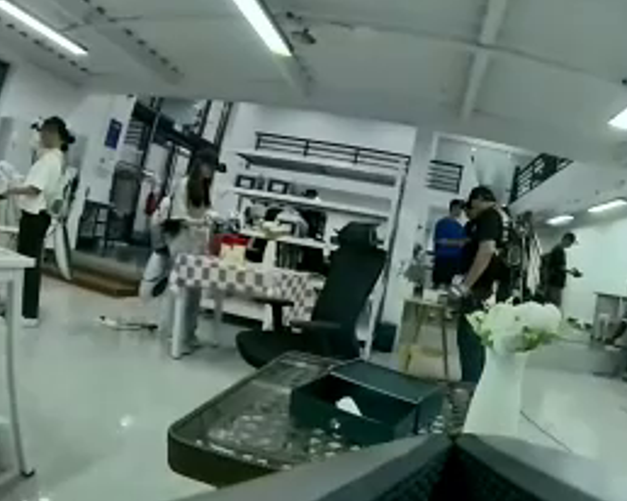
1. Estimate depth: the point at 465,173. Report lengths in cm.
492.2cm
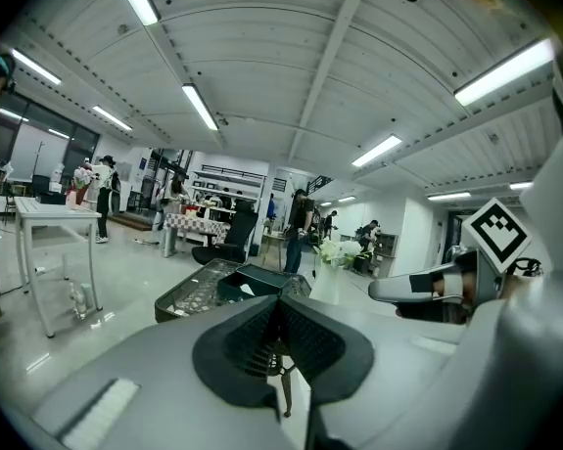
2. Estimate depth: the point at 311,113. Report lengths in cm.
214.1cm
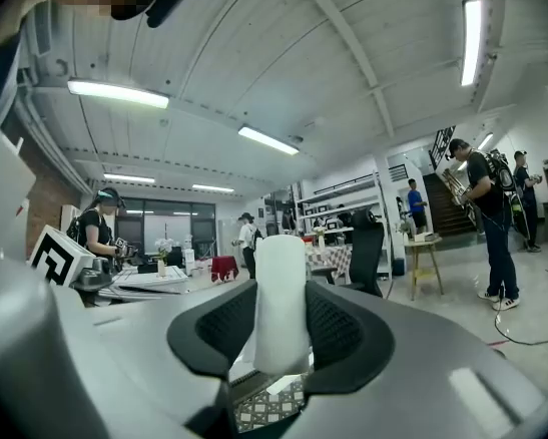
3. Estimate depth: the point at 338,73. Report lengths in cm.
132.3cm
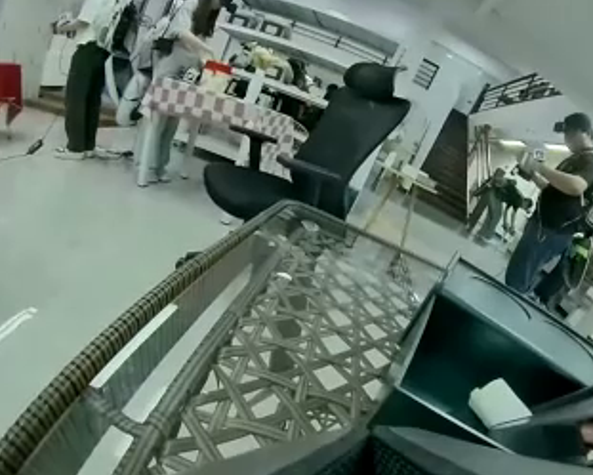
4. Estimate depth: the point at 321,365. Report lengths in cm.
21.2cm
